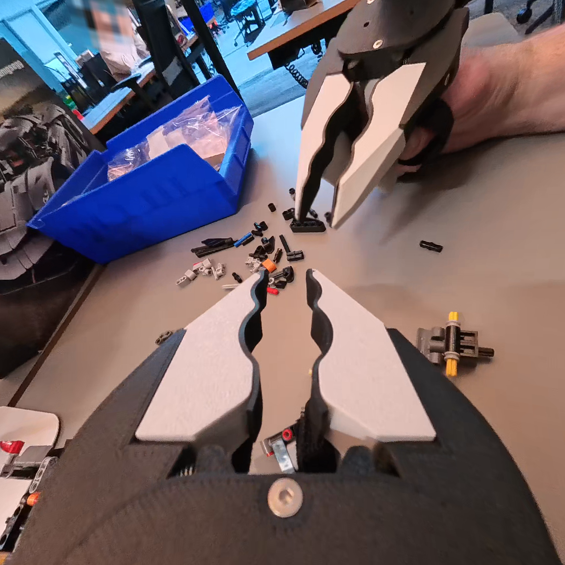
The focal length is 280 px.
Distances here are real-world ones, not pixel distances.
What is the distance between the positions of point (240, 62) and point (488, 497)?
17.349 ft

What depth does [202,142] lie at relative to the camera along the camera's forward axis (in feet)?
1.47

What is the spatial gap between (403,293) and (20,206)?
1.666 ft

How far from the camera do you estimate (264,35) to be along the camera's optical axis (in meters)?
1.49

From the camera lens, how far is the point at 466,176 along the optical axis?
0.25m

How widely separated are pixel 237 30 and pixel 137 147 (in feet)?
19.98

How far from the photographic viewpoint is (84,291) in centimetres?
44.5

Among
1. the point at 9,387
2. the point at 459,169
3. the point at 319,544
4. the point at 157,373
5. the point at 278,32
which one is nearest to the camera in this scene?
the point at 319,544

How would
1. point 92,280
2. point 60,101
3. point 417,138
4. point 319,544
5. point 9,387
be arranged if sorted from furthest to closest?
point 60,101 > point 92,280 > point 9,387 > point 417,138 > point 319,544

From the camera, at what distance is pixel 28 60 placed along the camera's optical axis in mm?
5019

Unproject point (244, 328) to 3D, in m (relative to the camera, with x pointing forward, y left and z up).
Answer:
(0.094, 0.013, -0.016)

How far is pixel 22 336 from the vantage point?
37.1 cm

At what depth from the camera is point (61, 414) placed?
0.29m

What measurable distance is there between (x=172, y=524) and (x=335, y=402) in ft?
0.13

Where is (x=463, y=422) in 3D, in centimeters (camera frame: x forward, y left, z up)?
(6.2, -4.2, -3.3)

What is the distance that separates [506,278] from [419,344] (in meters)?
0.07

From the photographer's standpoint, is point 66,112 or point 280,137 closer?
point 280,137

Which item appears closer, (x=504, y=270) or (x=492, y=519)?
(x=492, y=519)

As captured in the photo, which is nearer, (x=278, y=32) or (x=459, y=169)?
(x=459, y=169)

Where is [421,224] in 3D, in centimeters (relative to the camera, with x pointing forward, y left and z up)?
(23.6, -11.6, 4.7)

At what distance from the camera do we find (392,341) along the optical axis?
0.09m

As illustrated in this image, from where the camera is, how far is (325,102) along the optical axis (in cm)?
20.0

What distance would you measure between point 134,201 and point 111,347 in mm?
180
